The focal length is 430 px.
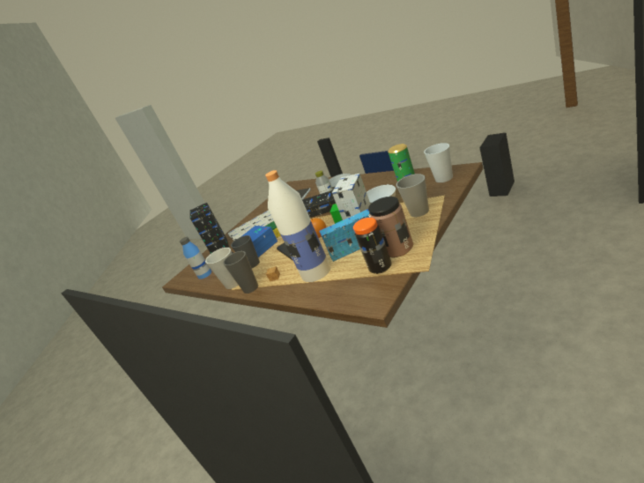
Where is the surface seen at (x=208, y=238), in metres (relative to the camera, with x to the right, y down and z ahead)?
(-0.402, -0.011, 1.530)

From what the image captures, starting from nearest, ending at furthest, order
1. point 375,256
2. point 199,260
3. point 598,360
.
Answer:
point 375,256 → point 199,260 → point 598,360

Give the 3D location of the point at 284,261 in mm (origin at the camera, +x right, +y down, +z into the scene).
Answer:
(-117, 61, 1330)

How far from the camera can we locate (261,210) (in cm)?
178.5

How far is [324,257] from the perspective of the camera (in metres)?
1.168

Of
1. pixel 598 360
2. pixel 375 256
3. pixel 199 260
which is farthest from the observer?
pixel 598 360

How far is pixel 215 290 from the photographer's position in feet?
4.386

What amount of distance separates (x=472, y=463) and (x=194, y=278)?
46.42 inches

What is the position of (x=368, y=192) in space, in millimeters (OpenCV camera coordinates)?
(157, -164, 1439)

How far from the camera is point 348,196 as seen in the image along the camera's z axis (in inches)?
47.68

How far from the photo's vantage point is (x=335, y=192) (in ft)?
3.994

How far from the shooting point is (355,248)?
1218mm

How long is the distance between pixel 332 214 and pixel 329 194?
171 millimetres

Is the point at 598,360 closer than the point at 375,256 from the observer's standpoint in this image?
No

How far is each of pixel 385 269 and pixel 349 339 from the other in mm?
1328

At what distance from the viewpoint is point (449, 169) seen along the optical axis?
137.6cm

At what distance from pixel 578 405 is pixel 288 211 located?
4.345ft

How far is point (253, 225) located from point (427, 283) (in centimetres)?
124.5

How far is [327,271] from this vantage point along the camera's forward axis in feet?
3.856

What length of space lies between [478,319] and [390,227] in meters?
1.263

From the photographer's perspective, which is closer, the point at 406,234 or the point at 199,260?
the point at 406,234

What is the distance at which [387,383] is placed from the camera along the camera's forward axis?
197.9cm
